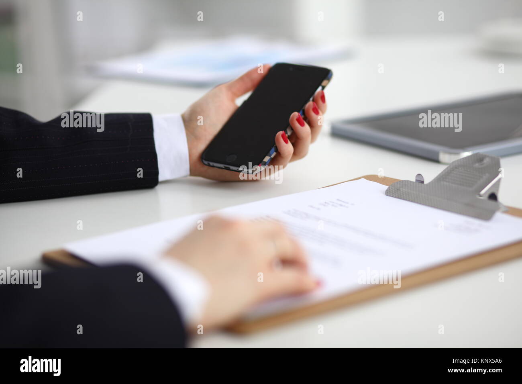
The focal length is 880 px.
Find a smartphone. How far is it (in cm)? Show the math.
Pixel: (264, 118)
Edges: (217, 167), (312, 66)
Size in pixels = √((312 − 217)² + (167 − 66)²) = 139 px
True size ≈ 13.2 cm
Distance from the camera = focal length × true size / size in pixels = 880 × 13.2 / 139 = 83.6 cm
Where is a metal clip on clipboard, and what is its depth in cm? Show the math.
Pixel: (457, 187)
Edges: (386, 194), (499, 183)
Size in pixels = √((499 − 386)² + (194 − 183)²) = 114 px
True size ≈ 9.0 cm
Distance from the camera = focal length × true size / size in pixels = 880 × 9.0 / 114 = 69.5 cm
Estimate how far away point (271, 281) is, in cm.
56.5
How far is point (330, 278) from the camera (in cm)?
58.7
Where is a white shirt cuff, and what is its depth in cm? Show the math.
Pixel: (170, 146)
Edges: (166, 114), (175, 178)
Size in pixels = √((175 − 166)² + (178 − 114)²) = 65 px
True size ≈ 6.2 cm
Distance from the camera = focal length × true size / size in pixels = 880 × 6.2 / 65 = 83.9 cm
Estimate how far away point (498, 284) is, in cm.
60.2
